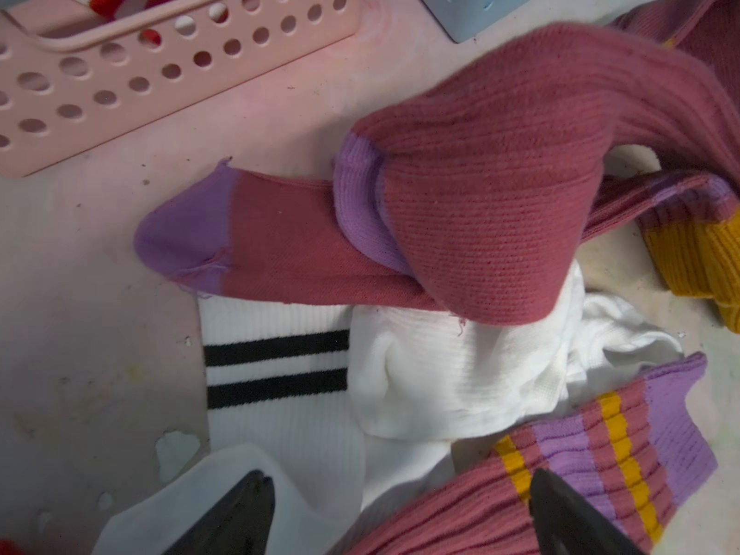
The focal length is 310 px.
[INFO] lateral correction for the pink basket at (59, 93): left
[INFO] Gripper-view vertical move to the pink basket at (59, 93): up
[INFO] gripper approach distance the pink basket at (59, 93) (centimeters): 7.9
